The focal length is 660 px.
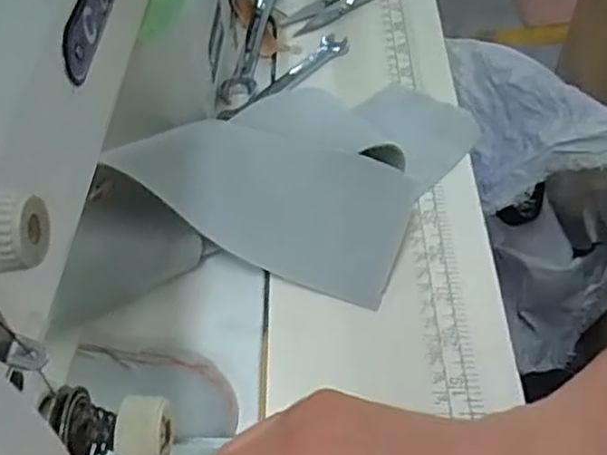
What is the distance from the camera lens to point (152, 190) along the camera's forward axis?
1.105 feet

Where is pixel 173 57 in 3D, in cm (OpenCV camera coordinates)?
(-7.0, -9.1, 35.5)

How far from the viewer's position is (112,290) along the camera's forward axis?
0.340m

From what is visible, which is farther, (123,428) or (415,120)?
(415,120)

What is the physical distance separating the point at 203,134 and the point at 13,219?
10.98 inches

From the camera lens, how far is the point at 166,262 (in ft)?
1.152

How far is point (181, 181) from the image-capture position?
0.363 meters

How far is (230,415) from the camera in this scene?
309 mm

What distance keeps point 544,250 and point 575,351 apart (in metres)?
0.154

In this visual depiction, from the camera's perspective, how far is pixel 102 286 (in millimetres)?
338

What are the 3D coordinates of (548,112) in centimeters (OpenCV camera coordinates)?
(30.7, -14.4, 83.6)

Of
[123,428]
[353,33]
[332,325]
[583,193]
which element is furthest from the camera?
[583,193]

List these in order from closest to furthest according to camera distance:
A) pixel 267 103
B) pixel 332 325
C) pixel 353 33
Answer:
pixel 332 325
pixel 267 103
pixel 353 33

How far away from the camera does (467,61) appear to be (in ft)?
3.465

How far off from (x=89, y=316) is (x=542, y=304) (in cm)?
81.2

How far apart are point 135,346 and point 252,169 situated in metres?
0.117

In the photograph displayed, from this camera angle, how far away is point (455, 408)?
1.014 feet

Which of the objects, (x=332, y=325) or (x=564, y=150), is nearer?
(x=332, y=325)

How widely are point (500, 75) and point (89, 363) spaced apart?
825mm

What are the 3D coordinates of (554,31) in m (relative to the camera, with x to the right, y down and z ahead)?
(0.558, -0.436, 1.479)

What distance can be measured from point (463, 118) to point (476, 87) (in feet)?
2.083

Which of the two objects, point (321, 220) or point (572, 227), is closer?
point (321, 220)

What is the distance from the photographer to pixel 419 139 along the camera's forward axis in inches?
15.91
